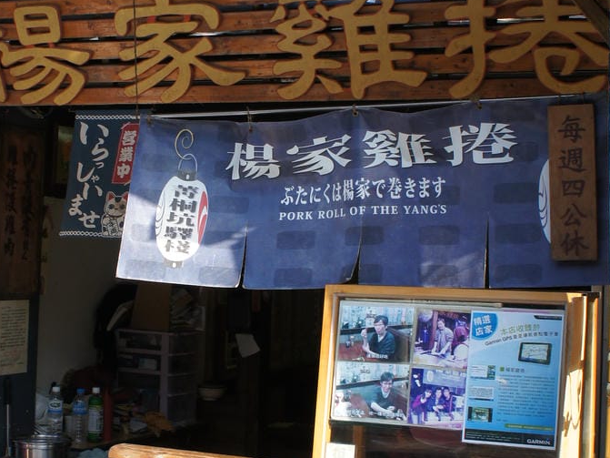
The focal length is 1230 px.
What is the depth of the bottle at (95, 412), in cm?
490.0
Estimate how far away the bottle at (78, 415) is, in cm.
492.0
